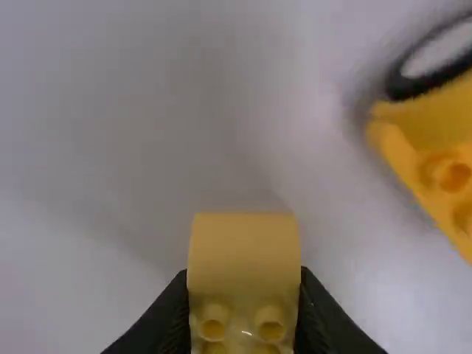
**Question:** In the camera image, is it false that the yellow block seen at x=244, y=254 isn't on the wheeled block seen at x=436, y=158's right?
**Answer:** no

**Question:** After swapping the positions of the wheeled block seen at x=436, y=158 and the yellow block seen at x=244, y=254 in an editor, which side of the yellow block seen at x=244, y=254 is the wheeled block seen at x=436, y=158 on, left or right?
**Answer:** left

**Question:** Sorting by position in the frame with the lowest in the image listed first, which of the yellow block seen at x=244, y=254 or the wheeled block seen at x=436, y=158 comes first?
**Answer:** the yellow block

